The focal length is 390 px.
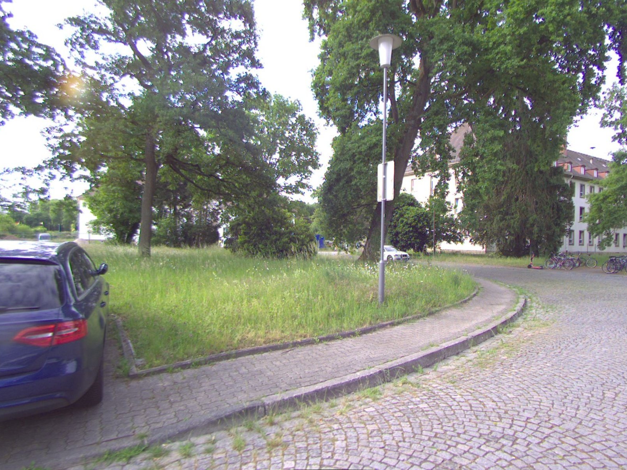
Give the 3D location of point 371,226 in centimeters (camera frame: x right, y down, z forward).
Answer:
(332, -48, 2187)

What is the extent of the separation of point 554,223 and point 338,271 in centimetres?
3054

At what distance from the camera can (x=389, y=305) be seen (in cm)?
744

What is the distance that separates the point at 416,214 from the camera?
39223mm

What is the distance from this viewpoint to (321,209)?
2240cm

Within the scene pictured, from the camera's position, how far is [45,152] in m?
17.5

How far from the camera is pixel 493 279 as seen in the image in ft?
50.2

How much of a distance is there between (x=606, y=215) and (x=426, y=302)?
41.7 meters

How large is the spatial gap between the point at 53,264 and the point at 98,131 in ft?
43.0

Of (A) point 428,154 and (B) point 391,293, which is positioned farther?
(A) point 428,154

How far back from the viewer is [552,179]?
31.5m

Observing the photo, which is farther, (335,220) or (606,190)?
(606,190)

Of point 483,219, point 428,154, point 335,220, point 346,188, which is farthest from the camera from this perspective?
point 483,219

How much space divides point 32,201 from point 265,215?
13.5 m

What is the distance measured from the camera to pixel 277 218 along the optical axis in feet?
95.1

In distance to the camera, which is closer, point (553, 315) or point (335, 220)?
point (553, 315)

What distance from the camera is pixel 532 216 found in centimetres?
3221

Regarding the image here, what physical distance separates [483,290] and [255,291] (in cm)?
771

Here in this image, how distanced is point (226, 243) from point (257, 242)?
212 inches

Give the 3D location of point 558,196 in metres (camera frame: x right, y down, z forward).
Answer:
(23.65, -3.54, 36.15)

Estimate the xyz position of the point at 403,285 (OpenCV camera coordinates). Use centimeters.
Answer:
(208, 112, 881)

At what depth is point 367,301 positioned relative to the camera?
764 centimetres

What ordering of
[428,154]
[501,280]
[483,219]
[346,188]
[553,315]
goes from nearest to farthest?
[553,315] → [501,280] → [428,154] → [346,188] → [483,219]
